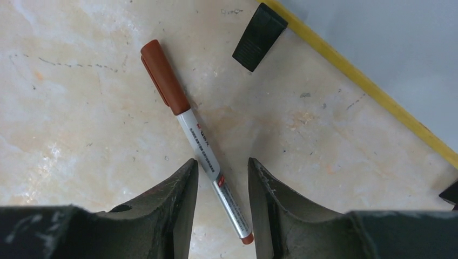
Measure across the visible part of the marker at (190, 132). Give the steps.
Actual size ≈ 14.7 cm
Edges: (146, 44), (246, 244)
Size in pixels = √((246 − 146)² + (244 − 44)²) = 224 px
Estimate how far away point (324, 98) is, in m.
0.136
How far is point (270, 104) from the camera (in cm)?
13.9
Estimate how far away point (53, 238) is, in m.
0.031
